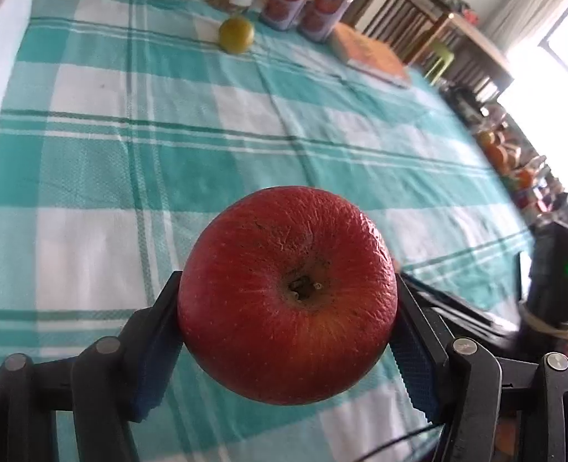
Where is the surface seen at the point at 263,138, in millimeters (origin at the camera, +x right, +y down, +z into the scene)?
(-22, -99, 357)

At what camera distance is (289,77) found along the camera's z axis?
1.520ft

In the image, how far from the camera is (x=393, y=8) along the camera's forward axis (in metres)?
2.005

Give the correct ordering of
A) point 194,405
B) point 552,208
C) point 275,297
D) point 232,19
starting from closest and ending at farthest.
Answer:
point 275,297
point 194,405
point 232,19
point 552,208

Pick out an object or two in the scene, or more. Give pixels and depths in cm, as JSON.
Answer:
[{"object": "teal checked tablecloth", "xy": [178, 132], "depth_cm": 30.2}, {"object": "orange book", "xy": [369, 55], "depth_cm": 63.4}, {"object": "big red apple", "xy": [287, 301], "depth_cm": 9.0}, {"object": "yellow-green citrus fruit", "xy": [236, 34], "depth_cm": 39.4}]

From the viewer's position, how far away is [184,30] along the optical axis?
397 mm

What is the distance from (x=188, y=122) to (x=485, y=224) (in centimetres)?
52.2

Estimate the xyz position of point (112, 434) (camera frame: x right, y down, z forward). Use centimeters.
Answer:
(-3.3, 4.1, 5.2)

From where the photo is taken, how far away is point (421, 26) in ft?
6.202

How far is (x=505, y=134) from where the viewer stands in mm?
1056

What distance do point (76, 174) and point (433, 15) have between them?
7.904ft

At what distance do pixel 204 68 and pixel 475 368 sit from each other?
1.336 ft

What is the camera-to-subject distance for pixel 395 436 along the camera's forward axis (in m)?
0.243

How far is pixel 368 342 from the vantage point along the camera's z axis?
0.295ft

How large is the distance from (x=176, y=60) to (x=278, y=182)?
19.7 centimetres

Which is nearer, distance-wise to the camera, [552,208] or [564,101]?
[552,208]

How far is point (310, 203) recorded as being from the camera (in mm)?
98

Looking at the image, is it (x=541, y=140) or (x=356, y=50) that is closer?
(x=356, y=50)
